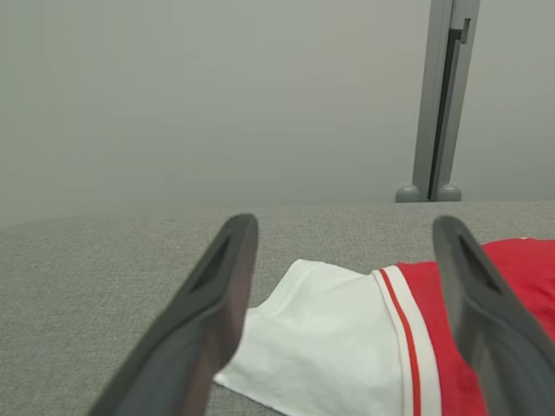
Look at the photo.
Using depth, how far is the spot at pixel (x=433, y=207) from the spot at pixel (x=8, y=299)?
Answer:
14 inches
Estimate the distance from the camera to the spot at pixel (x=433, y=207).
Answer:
18 inches
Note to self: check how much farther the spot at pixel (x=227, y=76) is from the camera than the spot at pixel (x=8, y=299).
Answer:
12 inches
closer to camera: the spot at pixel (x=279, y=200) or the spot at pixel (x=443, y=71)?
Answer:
the spot at pixel (x=443, y=71)
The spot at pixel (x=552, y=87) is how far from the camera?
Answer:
25 inches
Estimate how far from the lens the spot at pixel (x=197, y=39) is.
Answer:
26 inches
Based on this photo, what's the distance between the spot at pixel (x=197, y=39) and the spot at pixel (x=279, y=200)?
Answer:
11 inches
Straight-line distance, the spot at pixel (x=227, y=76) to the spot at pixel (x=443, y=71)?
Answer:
12 inches
